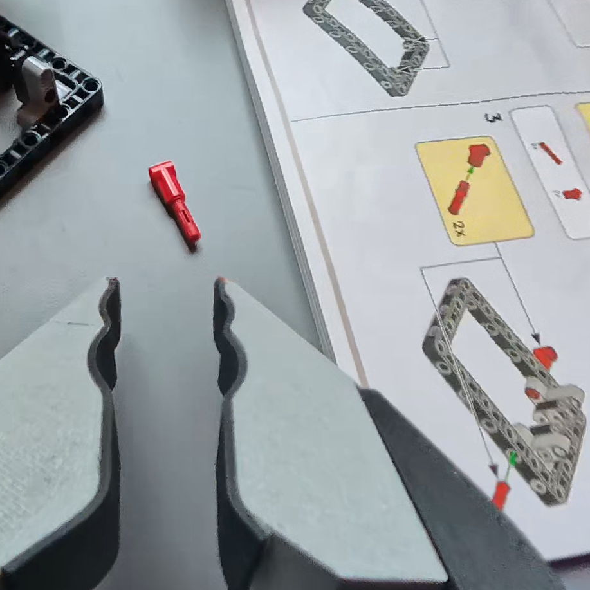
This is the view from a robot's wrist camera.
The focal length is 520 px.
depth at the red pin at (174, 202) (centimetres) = 17.6
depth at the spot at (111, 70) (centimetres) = 19.7
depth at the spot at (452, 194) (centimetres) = 20.4
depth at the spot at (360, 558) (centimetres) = 6.8
